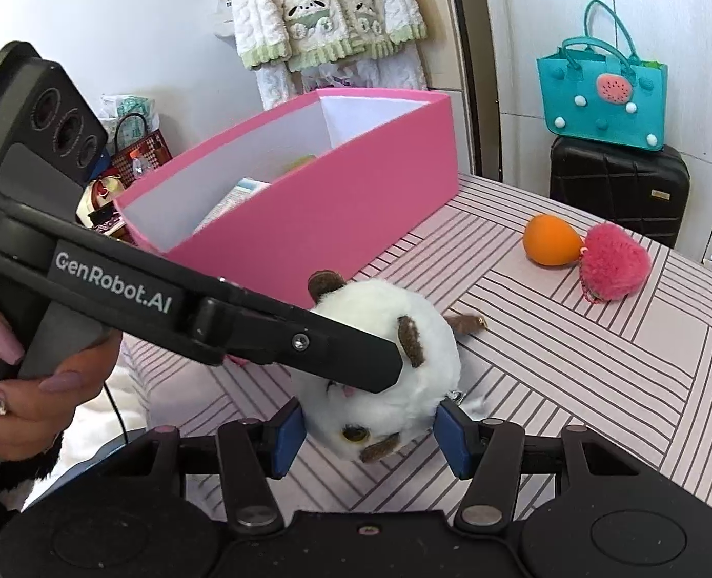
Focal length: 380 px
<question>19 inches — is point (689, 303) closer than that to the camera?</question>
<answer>Yes.</answer>
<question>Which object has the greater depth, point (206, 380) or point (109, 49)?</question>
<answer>point (109, 49)</answer>
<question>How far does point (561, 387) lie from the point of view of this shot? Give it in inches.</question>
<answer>8.0</answer>
